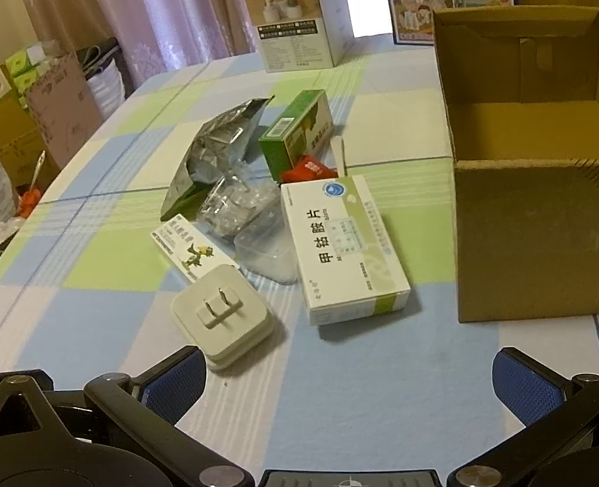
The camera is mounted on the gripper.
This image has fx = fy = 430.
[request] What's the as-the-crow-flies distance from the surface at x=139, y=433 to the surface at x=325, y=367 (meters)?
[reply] 0.242 m
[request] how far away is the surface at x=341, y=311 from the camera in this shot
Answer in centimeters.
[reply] 30.2 cm
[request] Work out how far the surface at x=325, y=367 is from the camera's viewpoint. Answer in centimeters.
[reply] 29.9 cm
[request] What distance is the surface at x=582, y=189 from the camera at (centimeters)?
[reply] 19.8 cm
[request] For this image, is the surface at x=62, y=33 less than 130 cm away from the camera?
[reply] no
